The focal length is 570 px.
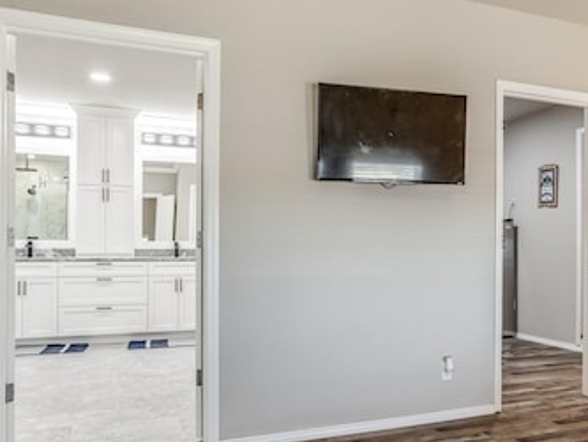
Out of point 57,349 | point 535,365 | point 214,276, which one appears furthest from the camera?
point 57,349

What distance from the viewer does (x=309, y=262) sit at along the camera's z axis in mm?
3208

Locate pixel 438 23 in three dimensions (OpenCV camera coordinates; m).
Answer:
(0.90, -1.21, 3.50)

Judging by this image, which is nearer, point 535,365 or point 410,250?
point 410,250

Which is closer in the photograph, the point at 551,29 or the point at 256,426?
the point at 256,426

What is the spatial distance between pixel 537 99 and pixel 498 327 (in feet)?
5.20

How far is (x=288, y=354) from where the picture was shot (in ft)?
10.3

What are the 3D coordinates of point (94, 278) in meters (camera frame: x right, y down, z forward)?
(-2.11, 0.65, 6.56)

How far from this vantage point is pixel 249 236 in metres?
3.13

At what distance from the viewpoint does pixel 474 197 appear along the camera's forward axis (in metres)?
3.50

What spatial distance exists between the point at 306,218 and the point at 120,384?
7.87 feet

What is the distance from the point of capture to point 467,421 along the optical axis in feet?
10.9

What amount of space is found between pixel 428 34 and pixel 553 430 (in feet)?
8.23

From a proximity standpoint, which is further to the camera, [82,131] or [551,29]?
[82,131]

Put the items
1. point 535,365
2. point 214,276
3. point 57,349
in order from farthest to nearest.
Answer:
point 57,349, point 535,365, point 214,276

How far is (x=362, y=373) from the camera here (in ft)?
10.7

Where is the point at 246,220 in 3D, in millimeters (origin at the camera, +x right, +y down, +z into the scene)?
(-239, 2, 3130)

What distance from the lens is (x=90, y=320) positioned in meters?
6.51

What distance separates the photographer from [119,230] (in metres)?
6.95

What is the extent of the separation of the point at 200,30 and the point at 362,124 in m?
0.96

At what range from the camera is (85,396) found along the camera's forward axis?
4297mm

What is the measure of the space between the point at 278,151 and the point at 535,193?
4.10 m

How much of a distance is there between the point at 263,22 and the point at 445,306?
1948 mm
